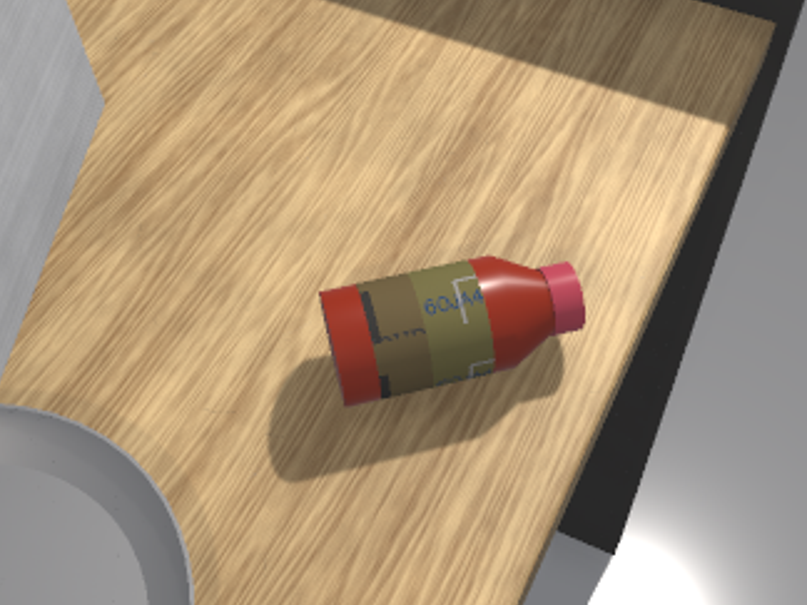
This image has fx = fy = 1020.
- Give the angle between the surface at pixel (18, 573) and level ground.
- 0 degrees
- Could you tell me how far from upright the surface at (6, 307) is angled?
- 0 degrees
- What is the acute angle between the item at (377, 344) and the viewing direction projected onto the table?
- 79 degrees
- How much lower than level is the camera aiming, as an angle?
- 54 degrees
